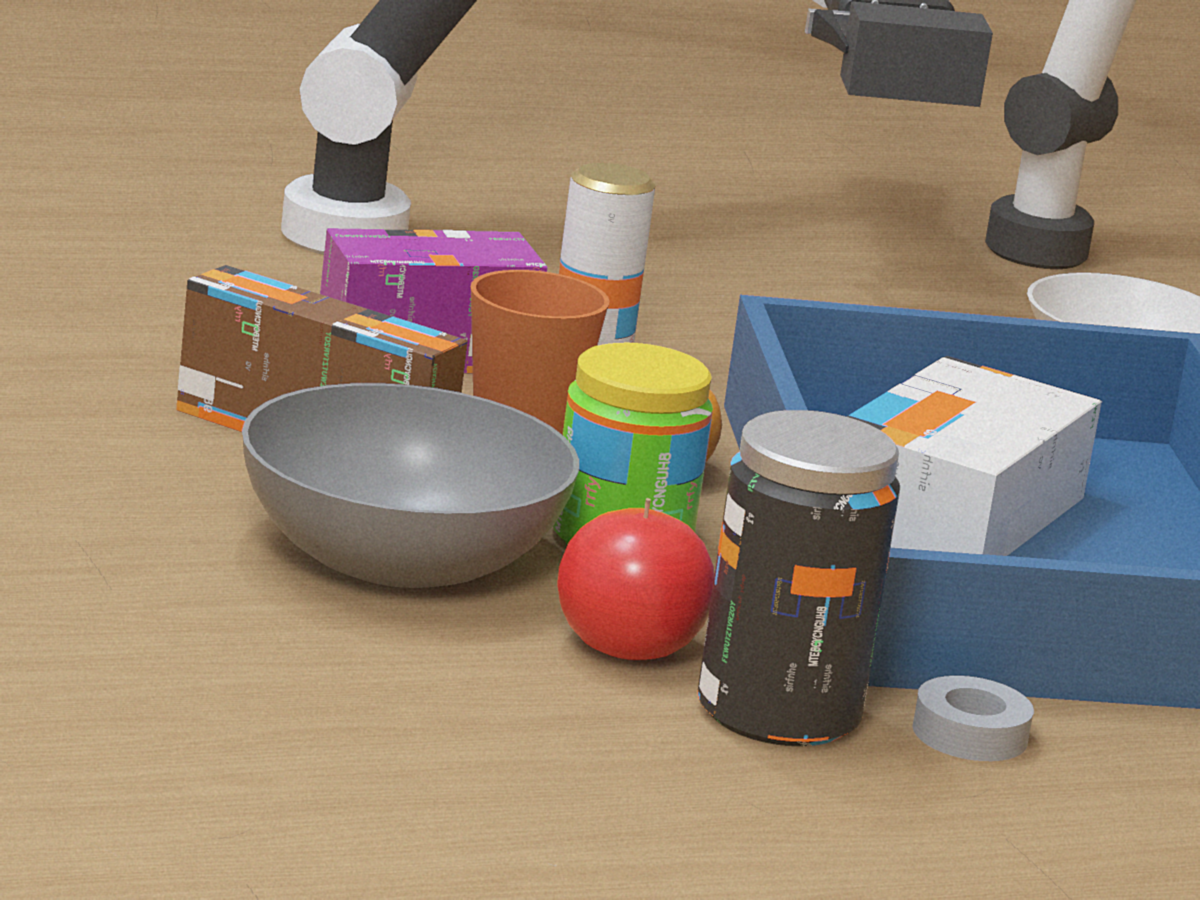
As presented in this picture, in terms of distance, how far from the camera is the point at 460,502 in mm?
2009

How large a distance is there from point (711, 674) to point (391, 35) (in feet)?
2.355

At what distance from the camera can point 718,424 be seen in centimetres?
210.7

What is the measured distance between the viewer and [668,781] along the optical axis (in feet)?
5.741

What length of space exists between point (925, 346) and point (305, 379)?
409 mm

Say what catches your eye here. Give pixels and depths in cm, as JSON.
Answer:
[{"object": "box", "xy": [982, 456], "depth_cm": 202.9}, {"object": "bowl", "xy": [408, 470], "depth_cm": 202.1}]

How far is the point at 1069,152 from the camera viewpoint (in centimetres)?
257.5

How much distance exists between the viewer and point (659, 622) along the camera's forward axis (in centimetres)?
183.9

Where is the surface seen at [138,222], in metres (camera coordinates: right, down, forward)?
(-0.316, -0.156, 2.440)

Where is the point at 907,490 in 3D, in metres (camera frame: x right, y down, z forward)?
(0.176, 0.023, 2.036)

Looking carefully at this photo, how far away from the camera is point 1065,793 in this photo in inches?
70.55

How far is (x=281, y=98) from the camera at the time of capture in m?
2.757

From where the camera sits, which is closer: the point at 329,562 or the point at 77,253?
the point at 329,562

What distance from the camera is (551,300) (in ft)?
7.055

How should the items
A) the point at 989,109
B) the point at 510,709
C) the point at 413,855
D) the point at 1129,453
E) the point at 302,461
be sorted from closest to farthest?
the point at 413,855, the point at 510,709, the point at 302,461, the point at 1129,453, the point at 989,109

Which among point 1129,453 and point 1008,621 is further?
point 1129,453

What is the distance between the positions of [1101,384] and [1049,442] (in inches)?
7.51

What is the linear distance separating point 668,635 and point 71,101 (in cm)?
100.8
